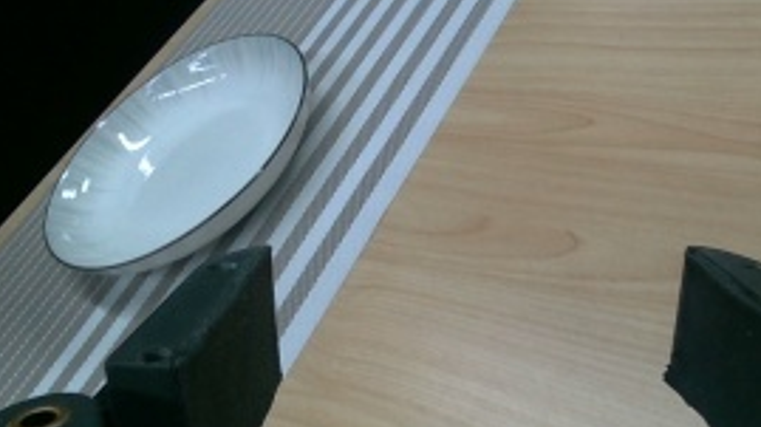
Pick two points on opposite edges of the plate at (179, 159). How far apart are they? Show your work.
True size ≈ 17.2 cm
Edges: (58, 256), (303, 65)
Apparent size = √((303 − 58)² + (256 − 65)²) = 311 px
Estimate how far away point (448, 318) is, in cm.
24.4
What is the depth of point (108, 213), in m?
0.375
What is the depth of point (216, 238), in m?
0.334
